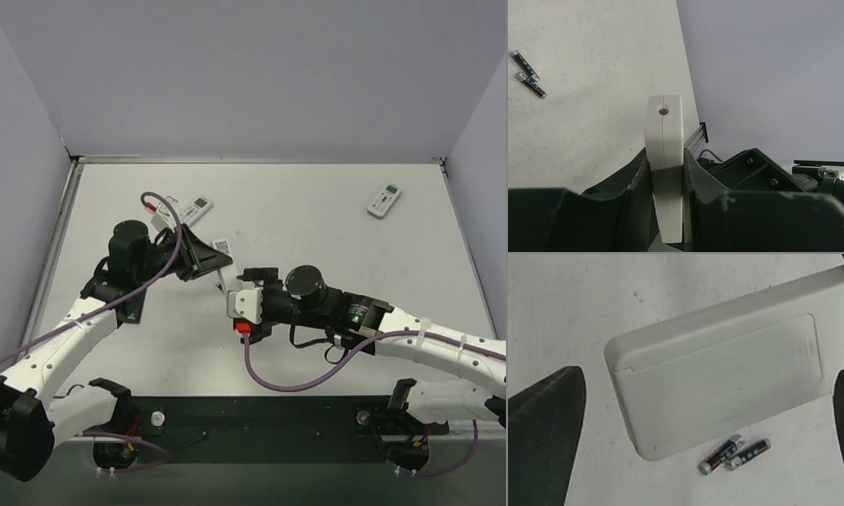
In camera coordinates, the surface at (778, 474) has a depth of 424 mm.
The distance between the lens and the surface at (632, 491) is 361 mm.
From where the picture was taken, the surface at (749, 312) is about 142 mm away.
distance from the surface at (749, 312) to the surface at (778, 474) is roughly 306 mm
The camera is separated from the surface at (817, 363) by 151 mm.
